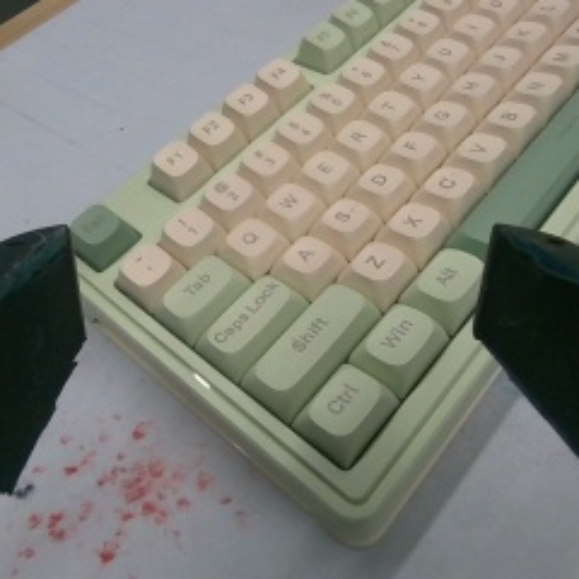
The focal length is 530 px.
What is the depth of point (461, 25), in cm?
20.9
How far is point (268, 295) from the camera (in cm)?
15.3
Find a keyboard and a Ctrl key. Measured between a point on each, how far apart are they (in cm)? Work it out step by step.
Keyboard: at (449, 117), depth ≈ 18.1 cm
Ctrl key: at (343, 416), depth ≈ 12.8 cm
Gap in the image plane ≈ 10.2 cm
Depth gap = 18.1 − 12.8 = 5.3 cm
Distance = √(gap in the image plane² + depth gap²) = √(10.2² + 5.3²) = 11.5 cm
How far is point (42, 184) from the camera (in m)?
0.265
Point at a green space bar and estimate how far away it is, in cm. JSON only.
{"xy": [522, 199], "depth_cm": 15.6}
